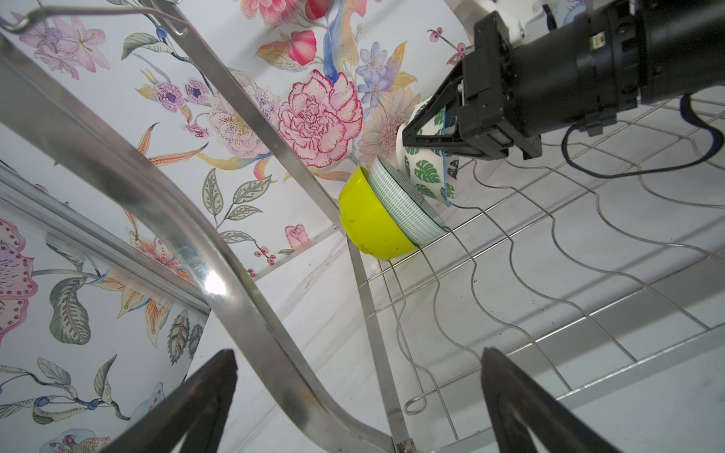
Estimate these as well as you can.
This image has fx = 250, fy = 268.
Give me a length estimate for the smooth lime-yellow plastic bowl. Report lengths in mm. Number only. 88
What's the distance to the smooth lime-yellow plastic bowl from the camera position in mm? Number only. 252
